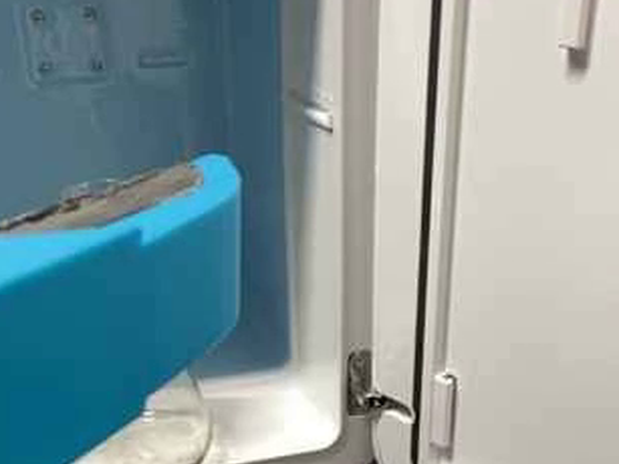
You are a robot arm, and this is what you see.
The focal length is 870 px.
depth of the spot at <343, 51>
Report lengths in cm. 36.7 cm
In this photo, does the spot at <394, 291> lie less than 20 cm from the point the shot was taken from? No
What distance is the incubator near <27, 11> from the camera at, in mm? 511 mm
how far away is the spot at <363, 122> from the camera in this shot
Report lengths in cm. 37.6 cm
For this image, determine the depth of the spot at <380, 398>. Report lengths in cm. 40.7 cm
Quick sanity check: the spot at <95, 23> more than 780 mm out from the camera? No
